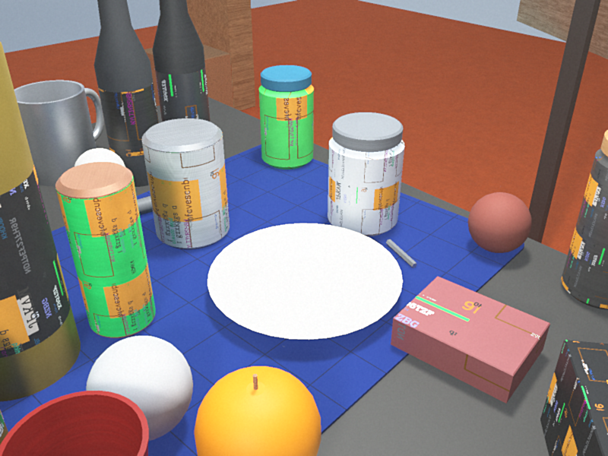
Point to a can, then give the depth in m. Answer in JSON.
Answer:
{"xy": [107, 247], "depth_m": 0.430}

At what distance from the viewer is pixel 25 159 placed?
374 millimetres

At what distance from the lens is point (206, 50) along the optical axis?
2576 mm

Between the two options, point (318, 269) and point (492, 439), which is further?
point (318, 269)

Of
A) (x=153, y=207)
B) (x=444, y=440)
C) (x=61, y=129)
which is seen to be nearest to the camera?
(x=444, y=440)

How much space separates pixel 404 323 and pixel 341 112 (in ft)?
10.03

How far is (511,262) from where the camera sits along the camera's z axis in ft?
1.88

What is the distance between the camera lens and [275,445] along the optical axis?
1.059ft

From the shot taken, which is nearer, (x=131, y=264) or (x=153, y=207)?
(x=131, y=264)

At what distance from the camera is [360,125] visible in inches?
22.50

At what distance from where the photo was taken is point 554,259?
576mm

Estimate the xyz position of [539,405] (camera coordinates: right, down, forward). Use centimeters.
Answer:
(16.6, 12.5, 42.2)

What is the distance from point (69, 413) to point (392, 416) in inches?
8.28

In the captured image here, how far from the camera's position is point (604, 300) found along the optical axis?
501mm

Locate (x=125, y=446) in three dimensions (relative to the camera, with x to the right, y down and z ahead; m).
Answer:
(-0.100, 0.123, 0.337)

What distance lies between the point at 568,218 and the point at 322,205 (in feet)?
6.68

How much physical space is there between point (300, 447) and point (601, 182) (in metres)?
0.31

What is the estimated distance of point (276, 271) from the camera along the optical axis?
0.55m
